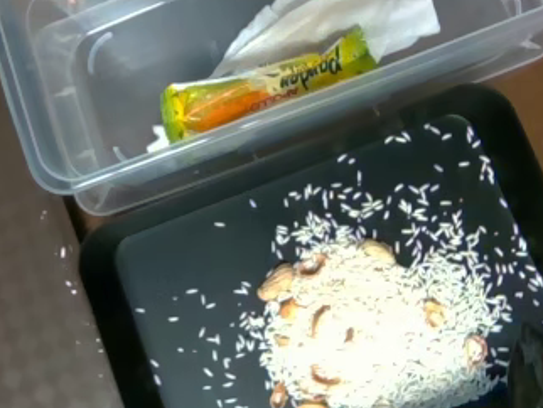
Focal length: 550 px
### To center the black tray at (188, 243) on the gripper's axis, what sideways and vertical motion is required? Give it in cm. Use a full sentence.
The in-plane displacement from the gripper axis to the black tray at (188, 243) amounts to 3.1 centimetres left and 12.1 centimetres down.

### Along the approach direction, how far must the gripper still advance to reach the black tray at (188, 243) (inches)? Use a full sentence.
In the gripper's forward direction, the gap from the tips to the black tray at (188, 243) measures 9.1 inches.

